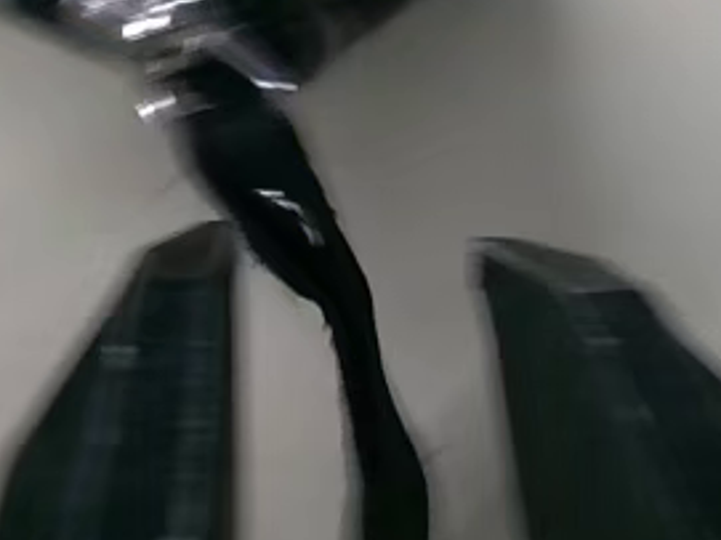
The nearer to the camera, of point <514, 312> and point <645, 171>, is point <514, 312>.
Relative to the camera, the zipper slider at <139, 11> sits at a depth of 9 centimeters.
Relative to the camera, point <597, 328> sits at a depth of 8 centimeters.
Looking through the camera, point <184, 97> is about 9 centimeters away.
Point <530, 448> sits 9 centimeters from the camera.
